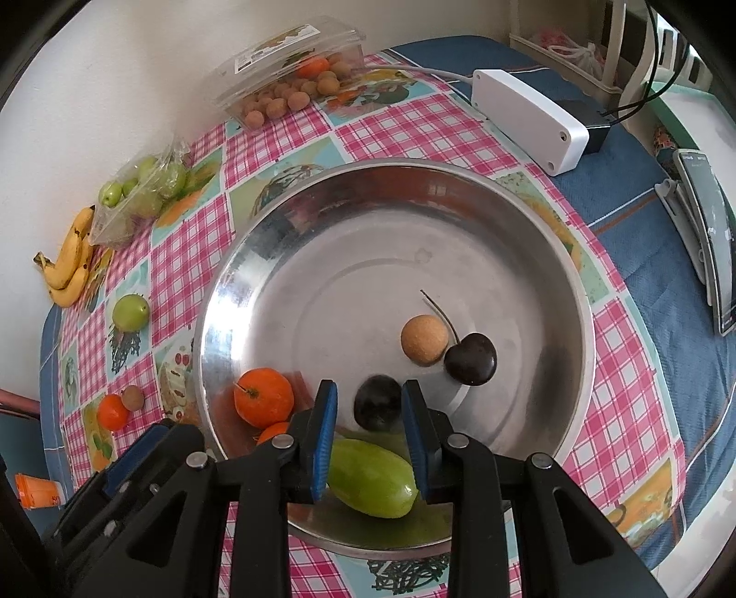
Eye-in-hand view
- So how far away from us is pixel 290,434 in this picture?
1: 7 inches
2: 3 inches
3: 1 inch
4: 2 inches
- 2: 3 inches
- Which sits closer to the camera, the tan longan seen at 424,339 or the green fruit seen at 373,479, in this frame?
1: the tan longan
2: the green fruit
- 2: the green fruit
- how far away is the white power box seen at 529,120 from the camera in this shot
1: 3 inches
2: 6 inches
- 2: 6 inches
